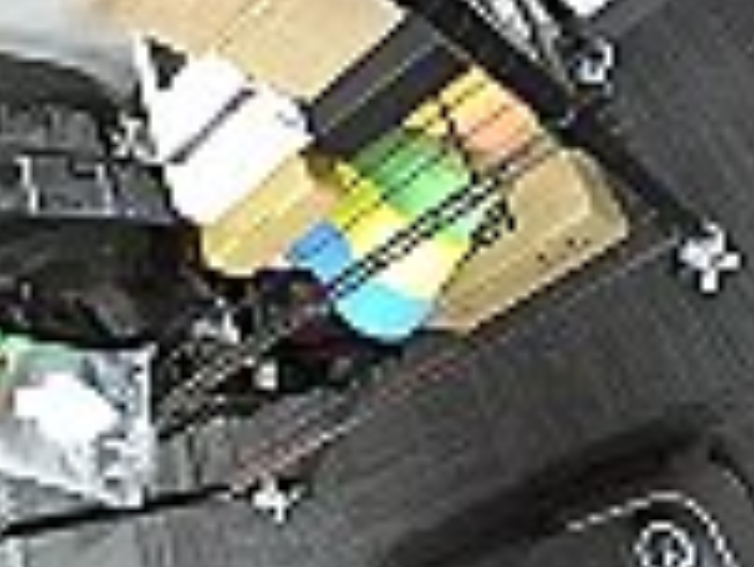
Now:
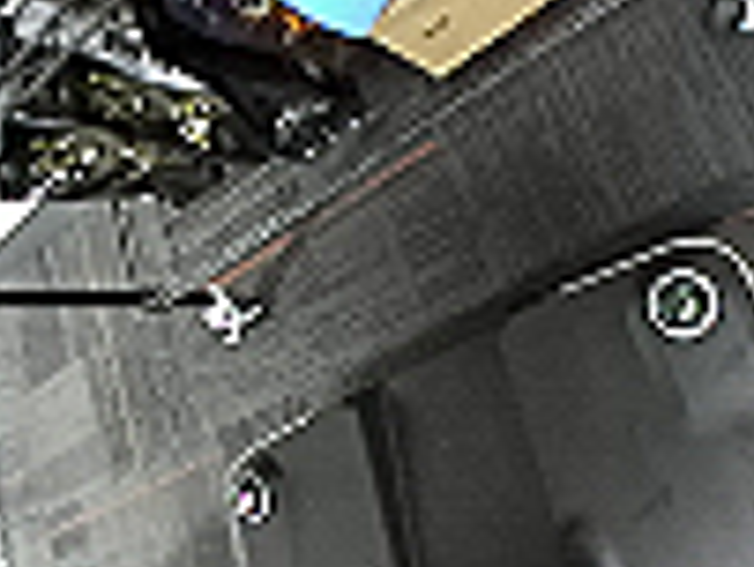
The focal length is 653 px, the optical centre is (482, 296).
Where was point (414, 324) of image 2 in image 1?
[439, 510]
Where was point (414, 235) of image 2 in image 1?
[439, 429]
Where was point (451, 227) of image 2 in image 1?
[471, 425]
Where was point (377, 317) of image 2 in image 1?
[404, 503]
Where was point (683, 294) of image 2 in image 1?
[664, 545]
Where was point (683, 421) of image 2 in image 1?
out of view
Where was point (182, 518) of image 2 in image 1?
out of view
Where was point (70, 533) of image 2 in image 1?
out of view
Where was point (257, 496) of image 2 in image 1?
out of view
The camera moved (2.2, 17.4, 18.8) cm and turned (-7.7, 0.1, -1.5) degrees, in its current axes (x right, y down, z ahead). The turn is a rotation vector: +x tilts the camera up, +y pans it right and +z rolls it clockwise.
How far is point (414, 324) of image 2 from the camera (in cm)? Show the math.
In image 1: (439, 510)
Lens distortion: small
With the camera's turn undone = (439, 510) rotated by (7.7, -0.1, 1.5) degrees = (435, 415)
Parallax in y = 415 - 324 = 91 px
Pixels from centre = 415 - 296 = 119 px
Depth = (focal length · move down - pixels from centre · move ahead) / parallax = (653 · 17.4 - 119 · 18.8) / 91 = (11362.2 - 2237.2) / 91 = 9125 / 91 = 100.3 cm
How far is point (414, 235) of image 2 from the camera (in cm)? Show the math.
In image 1: (439, 429)
Lens distortion: small
With the camera's turn undone = (439, 429) rotated by (7.7, -0.1, 1.5) degrees = (436, 338)
Parallax in y = 338 - 235 = 103 px
Pixels from centre = 338 - 296 = 42 px
Depth = (focal length · move down - pixels from centre · move ahead) / parallax = (653 · 17.4 - 42 · 18.8) / 103 = (11362.2 - 789.6) / 103 = 10572.6 / 103 = 102.6 cm
